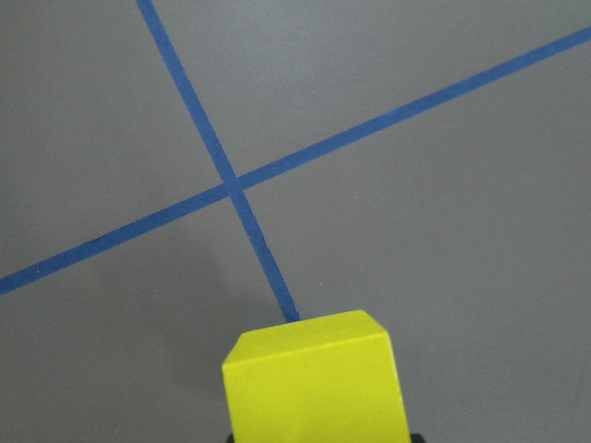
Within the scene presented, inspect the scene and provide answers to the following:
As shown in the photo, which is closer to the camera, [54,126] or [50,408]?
[50,408]

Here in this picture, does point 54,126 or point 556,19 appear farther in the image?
point 556,19

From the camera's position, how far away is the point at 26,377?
0.887 feet

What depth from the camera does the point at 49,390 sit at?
27.1 centimetres

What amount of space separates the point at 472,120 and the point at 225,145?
0.183 m

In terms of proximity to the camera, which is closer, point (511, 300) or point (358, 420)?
point (358, 420)

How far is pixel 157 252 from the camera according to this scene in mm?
287

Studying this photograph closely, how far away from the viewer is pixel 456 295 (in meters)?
0.302

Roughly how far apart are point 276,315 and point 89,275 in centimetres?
12.6

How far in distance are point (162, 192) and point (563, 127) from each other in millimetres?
302

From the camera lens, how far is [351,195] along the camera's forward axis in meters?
0.304

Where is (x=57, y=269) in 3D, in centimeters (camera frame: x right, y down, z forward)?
(-15.5, 3.0, 28.0)

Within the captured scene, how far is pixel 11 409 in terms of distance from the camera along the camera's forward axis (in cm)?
26.7

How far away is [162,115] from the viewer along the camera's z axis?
0.977ft

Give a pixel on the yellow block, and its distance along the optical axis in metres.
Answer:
[316,383], 0.144 metres

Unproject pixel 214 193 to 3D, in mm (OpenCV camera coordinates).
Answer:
(-56, -21, 295)

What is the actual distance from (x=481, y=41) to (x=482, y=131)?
0.237 feet

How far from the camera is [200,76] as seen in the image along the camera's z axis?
0.304 meters
